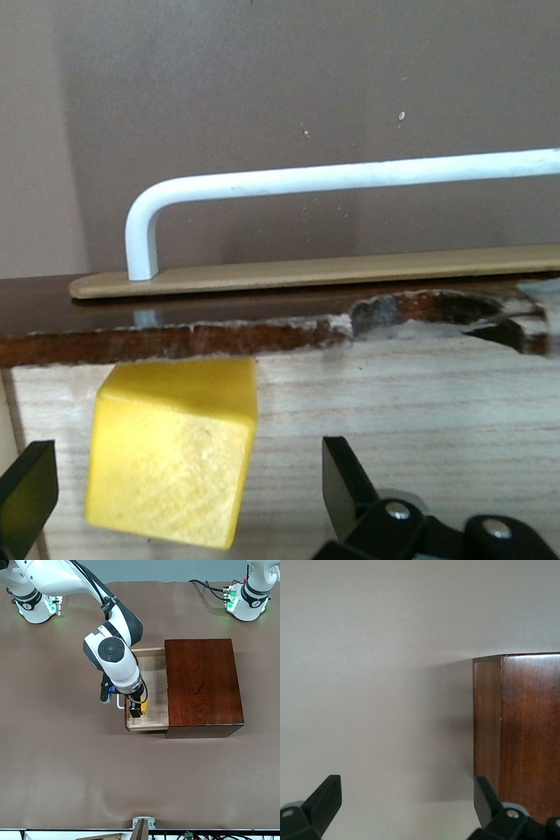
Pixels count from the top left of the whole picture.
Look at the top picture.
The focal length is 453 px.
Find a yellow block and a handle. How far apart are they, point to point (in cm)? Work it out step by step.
Yellow block: at (175, 452), depth ≈ 13.4 cm
Handle: at (311, 181), depth ≈ 13.3 cm
Offset across the image ≈ 9.0 cm
Depth offset = 13.4 − 13.3 = 0.1 cm
Distance = √(offset across the image² + depth offset²) = √(9.0² + 0.1²) = 9.0 cm
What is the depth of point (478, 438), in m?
0.186
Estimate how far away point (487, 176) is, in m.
0.132
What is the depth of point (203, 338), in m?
0.105
